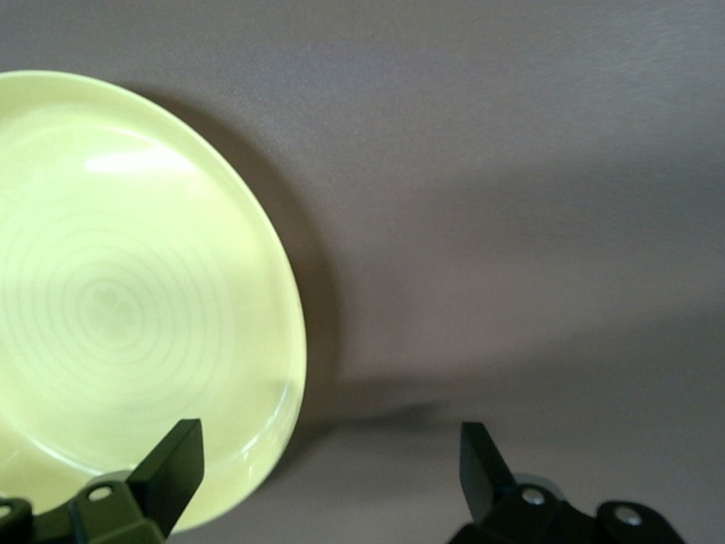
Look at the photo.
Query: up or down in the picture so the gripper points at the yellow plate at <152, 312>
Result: up
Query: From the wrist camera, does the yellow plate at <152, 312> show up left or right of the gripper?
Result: left
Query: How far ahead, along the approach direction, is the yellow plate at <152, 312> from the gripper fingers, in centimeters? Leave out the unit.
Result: 1.7
